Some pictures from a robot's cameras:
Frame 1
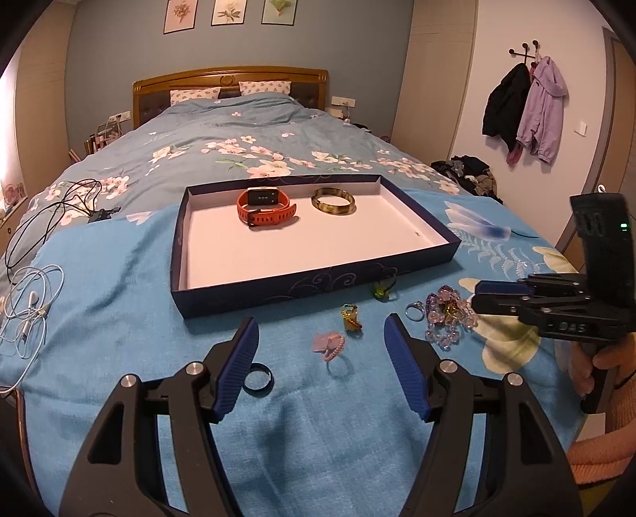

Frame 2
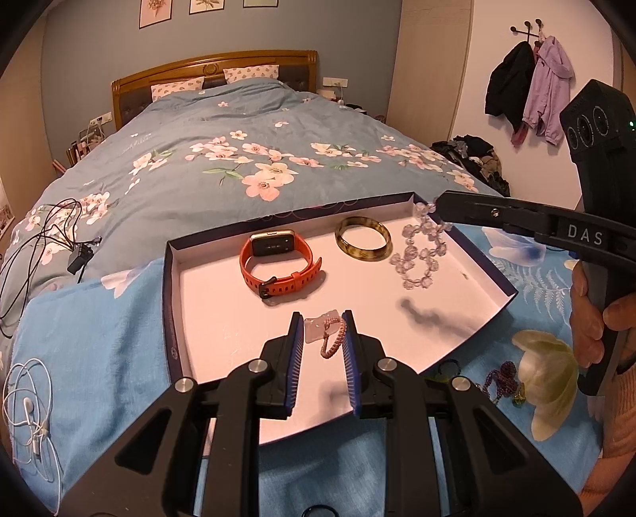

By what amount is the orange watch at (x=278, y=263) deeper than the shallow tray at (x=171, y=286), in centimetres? 5.4 cm
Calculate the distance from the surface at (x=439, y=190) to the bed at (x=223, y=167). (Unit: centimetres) 52.8 cm
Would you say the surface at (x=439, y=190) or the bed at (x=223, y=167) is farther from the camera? the surface at (x=439, y=190)
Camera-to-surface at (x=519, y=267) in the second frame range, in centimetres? 26.1 cm
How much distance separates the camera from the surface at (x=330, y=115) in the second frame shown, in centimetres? 110.7 cm
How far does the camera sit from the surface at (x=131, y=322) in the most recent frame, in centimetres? 15.9 cm
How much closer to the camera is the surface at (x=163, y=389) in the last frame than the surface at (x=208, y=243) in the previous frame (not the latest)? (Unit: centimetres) 11.0 cm
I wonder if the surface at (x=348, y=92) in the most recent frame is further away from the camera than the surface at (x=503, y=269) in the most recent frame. yes
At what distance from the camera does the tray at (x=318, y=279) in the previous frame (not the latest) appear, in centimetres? 19.5 cm
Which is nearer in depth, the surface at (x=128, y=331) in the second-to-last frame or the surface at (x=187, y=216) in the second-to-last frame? the surface at (x=128, y=331) in the second-to-last frame
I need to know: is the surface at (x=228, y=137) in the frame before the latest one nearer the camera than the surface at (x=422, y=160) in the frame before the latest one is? yes
